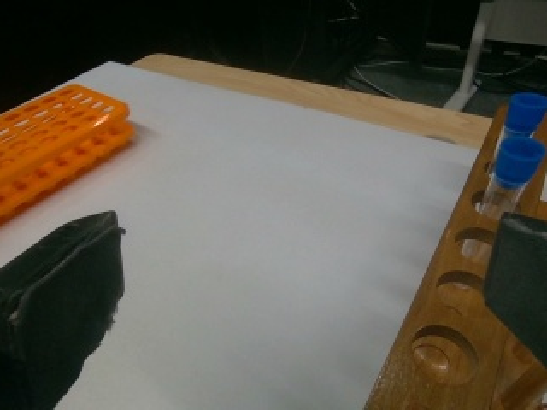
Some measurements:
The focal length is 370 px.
1. Could you estimate how far point 64,202 is from the camera? (in centimetres) A rough figure will do. Number only.
36
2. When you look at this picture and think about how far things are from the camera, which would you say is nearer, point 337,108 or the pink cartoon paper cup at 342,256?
Can't see any pink cartoon paper cup.
